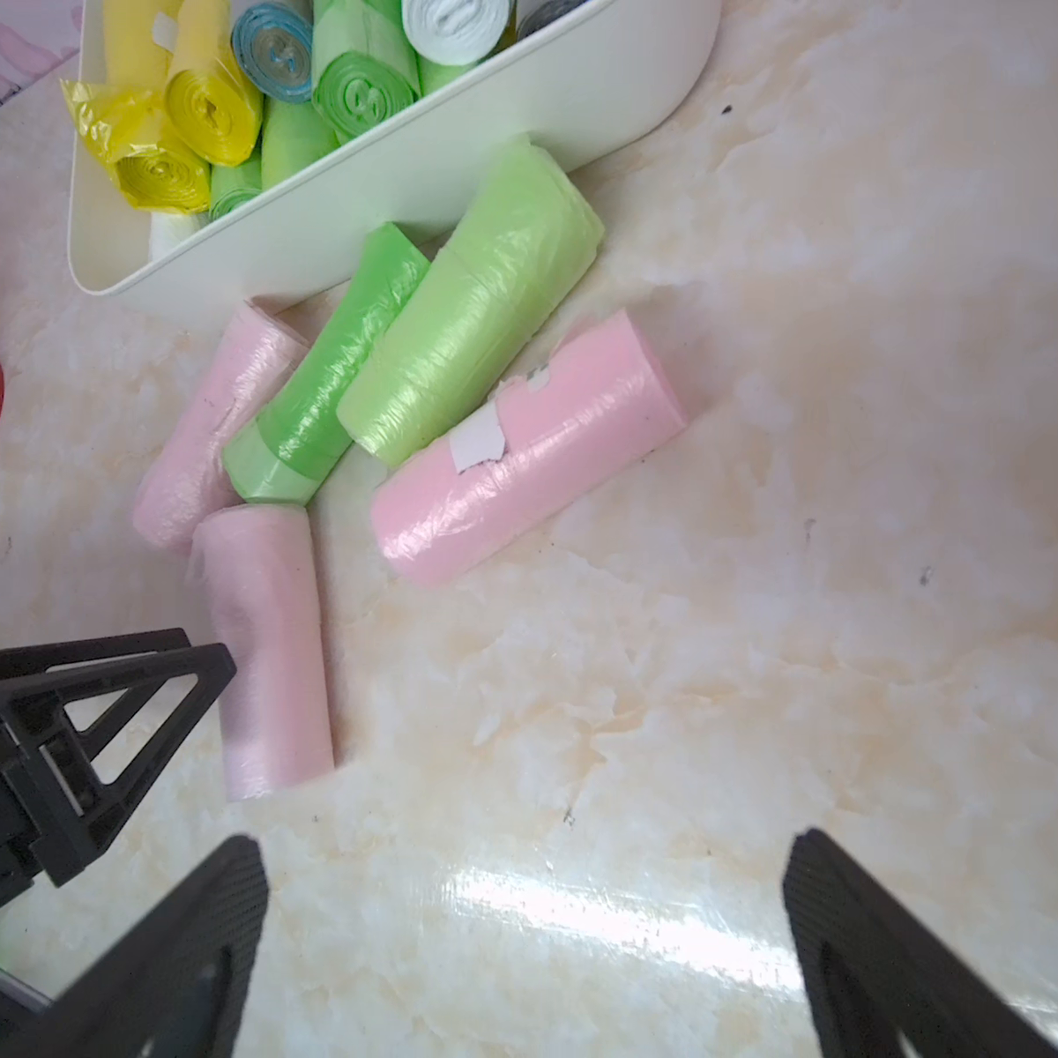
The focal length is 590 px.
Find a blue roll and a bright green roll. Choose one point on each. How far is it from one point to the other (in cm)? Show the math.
Blue roll: at (277, 78), depth ≈ 29.8 cm
Bright green roll: at (365, 63), depth ≈ 24.6 cm
Offset across the image ≈ 6.5 cm
Depth offset = 29.8 - 24.6 = 5.2 cm
Straight-line distance = √(offset across the image² + depth offset²) = √(6.5² + 5.2²) = 8.3 cm
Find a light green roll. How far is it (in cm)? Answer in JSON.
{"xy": [235, 182], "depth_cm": 33.2}
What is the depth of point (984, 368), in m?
0.20
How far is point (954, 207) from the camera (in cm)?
21.3
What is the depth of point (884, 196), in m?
0.22
